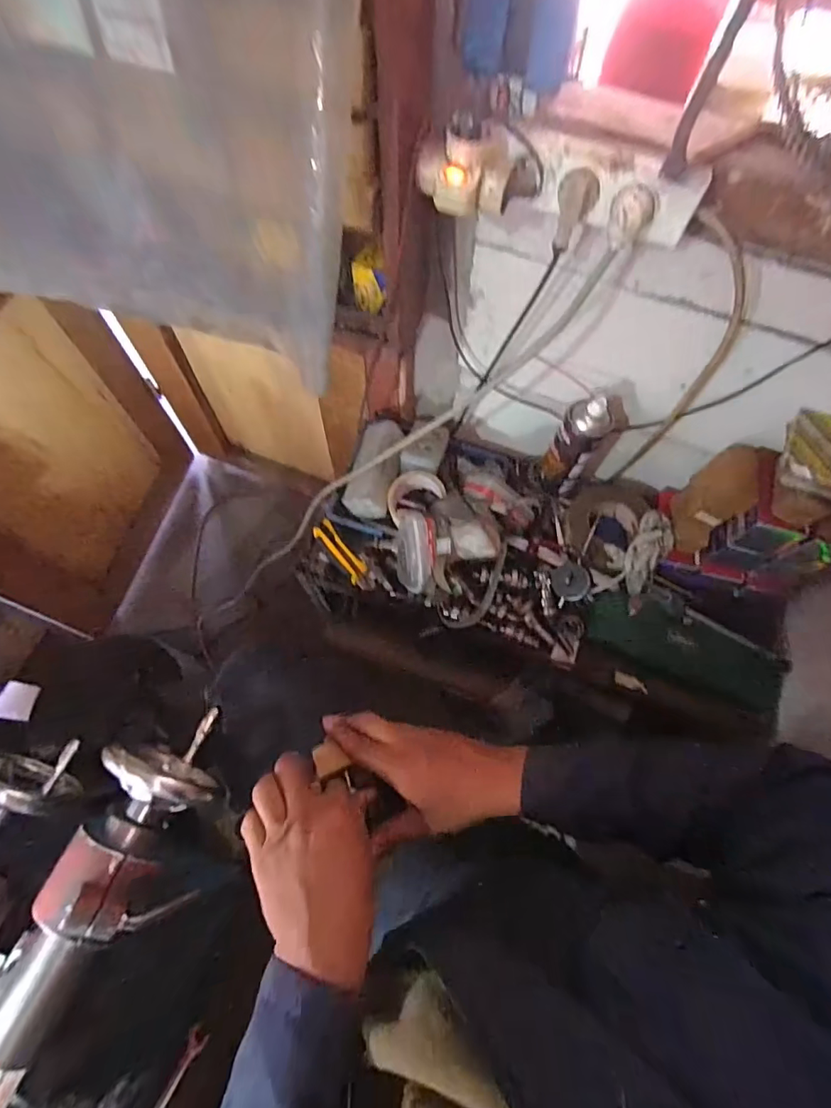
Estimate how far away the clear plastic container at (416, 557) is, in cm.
69.6
